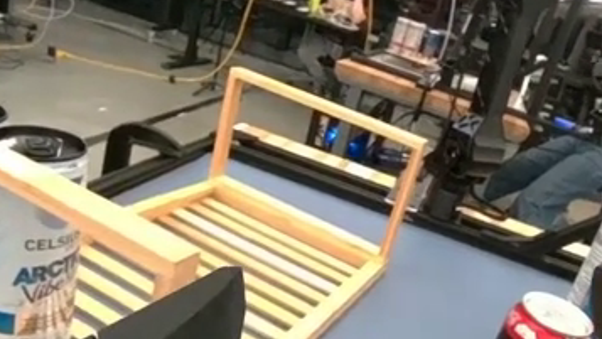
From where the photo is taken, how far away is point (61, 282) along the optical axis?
36.8cm

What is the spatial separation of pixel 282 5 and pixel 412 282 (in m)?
2.83

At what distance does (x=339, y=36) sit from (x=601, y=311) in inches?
126.82

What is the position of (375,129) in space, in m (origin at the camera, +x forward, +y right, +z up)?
(0.586, 0.081, 0.043)

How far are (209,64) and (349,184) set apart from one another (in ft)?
10.99

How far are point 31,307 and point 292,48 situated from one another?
333.3 centimetres

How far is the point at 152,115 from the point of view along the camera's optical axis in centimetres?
317.6

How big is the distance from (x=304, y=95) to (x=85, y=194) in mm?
358

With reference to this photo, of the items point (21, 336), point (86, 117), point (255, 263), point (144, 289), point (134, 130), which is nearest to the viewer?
point (21, 336)

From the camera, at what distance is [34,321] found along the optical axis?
36.6cm

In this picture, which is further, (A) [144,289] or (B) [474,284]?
(B) [474,284]

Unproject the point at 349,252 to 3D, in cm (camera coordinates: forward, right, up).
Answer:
(63.2, 5.8, -9.6)

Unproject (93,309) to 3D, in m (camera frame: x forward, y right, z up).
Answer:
(0.472, -0.171, -0.117)

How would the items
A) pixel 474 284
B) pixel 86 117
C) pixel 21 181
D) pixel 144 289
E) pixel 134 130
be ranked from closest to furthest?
pixel 21 181
pixel 144 289
pixel 474 284
pixel 134 130
pixel 86 117

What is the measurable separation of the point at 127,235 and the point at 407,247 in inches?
19.99

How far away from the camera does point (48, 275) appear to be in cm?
35.9

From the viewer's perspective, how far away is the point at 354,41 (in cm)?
316.1

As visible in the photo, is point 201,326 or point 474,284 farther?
point 474,284

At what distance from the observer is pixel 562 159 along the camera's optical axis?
2.00 meters

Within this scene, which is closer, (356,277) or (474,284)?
(356,277)

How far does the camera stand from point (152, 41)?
4.26 m

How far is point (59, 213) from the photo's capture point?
0.28 metres

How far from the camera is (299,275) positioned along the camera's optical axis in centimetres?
58.2
